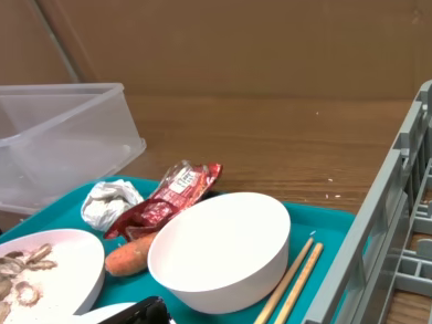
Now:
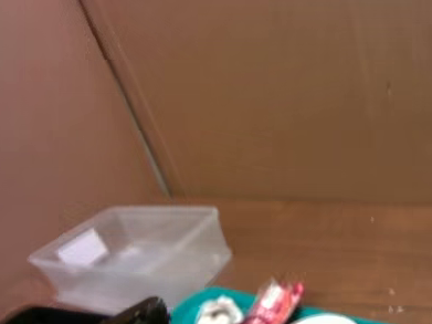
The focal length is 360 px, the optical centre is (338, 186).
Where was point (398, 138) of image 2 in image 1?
[352, 14]
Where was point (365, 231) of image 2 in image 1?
[307, 124]
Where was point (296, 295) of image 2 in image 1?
[212, 178]
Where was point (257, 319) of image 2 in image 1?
[162, 203]
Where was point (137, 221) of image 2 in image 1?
[25, 104]
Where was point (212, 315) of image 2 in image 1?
[104, 199]
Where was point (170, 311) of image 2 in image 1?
[55, 200]
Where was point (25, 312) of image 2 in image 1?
out of view
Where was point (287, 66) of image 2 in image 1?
out of view
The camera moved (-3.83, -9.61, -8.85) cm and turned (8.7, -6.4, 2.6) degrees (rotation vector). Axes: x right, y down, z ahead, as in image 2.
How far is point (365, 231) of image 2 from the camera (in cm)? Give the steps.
Match in image 1: (307, 124)
Lens distortion: small
Corrected for the turn = (307, 124) rotated by (-8.7, 6.4, -2.6) degrees = (346, 180)
Disparity in y = 180 − 231 = -51 px
Pixels from centre = 180 − 186 = -6 px
Depth = (focal length × move down − pixels from centre × move ahead) / disparity = (360 × (-9.61) − (-6) × (-8.85)) / (-51) = (-3459.6 − 53.1) / (-51) = -3512.7 / (-51) = 68.9 cm
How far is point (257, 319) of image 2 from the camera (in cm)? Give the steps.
Match in image 1: (162, 203)
Lens distortion: small
Corrected for the turn = (162, 203) rotated by (-8.7, 6.4, -2.6) degrees = (209, 263)
Disparity in y = 263 − 319 = -56 px
Pixels from centre = 263 − 186 = 77 px
Depth = (focal length × move down − pixels from centre × move ahead) / disparity = (360 × (-9.61) − 77 × (-8.85)) / (-56) = (-3459.6 − (-681.45)) / (-56) = -2778.15 / (-56) = 49.6 cm
